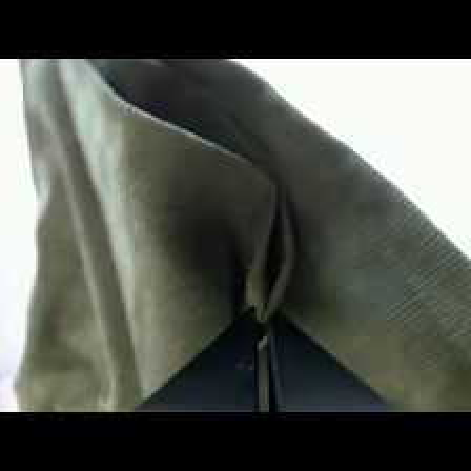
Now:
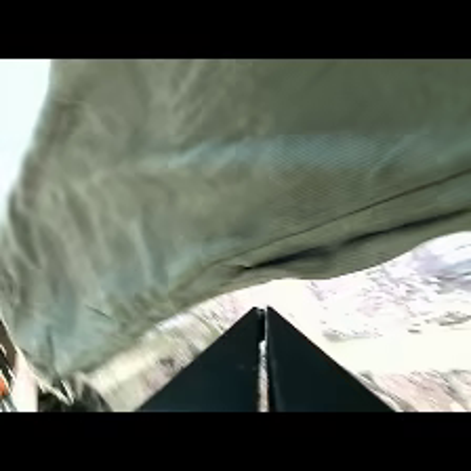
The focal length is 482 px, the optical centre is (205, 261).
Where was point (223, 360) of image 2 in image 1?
on the gripper
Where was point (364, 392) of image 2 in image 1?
on the gripper
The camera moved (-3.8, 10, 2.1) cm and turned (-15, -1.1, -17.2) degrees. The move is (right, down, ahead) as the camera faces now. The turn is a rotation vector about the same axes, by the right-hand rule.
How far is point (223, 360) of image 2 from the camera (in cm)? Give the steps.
In image 1: it moves with the camera, so can't triangulate
Estimated depth ≈ 12.2 cm
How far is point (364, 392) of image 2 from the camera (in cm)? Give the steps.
In image 1: it moves with the camera, so can't triangulate
Estimated depth ≈ 10.6 cm
